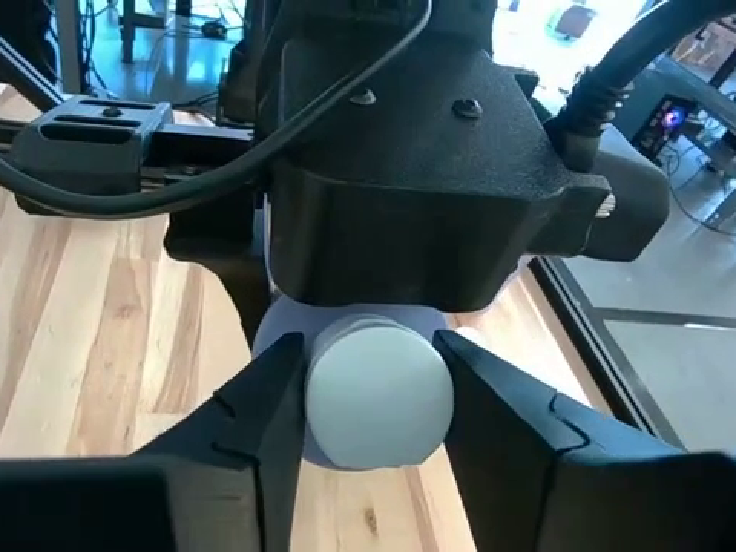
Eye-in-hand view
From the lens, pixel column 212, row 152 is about 14.1 cm away.
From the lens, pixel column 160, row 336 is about 41.6 cm away.
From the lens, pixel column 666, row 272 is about 244.1 cm away.
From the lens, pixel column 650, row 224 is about 15.3 cm away.
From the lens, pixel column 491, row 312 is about 56.9 cm away.
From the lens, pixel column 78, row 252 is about 45.2 cm away.
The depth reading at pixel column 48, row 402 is 34.7 cm.
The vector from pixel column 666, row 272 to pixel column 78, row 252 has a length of 260.3 cm.
